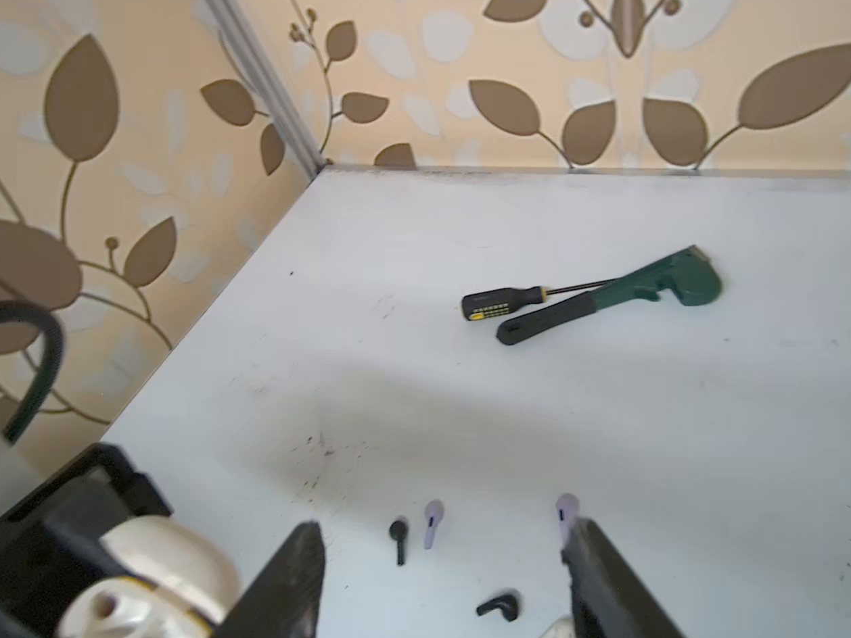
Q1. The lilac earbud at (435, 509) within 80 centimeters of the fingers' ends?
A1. yes

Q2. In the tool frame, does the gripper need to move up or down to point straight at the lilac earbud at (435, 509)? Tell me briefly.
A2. You'd move down.

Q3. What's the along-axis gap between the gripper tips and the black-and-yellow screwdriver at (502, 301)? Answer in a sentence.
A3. The along-axis distance from the fingertips to the black-and-yellow screwdriver at (502, 301) works out to 37.7 centimeters.

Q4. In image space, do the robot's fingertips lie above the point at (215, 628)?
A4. Yes.

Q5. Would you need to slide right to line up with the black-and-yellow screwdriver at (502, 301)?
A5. yes

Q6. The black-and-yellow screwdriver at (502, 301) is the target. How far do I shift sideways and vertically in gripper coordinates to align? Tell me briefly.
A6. Move 6.9 centimeters to the right and 15.0 centimeters down.

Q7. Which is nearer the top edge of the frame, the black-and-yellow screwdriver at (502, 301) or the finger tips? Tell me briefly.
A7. The black-and-yellow screwdriver at (502, 301) is closer to the top edge than the finger tips.

